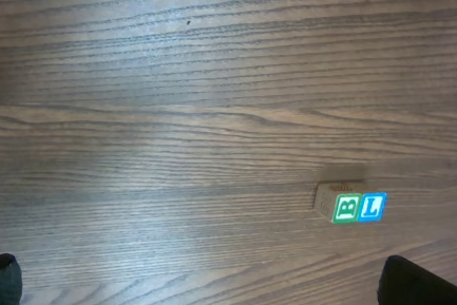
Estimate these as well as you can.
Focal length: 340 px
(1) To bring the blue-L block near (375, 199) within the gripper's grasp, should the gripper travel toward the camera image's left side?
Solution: no
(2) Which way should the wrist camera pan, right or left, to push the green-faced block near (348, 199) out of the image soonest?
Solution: left
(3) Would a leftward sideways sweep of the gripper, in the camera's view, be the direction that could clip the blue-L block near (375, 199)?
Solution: no
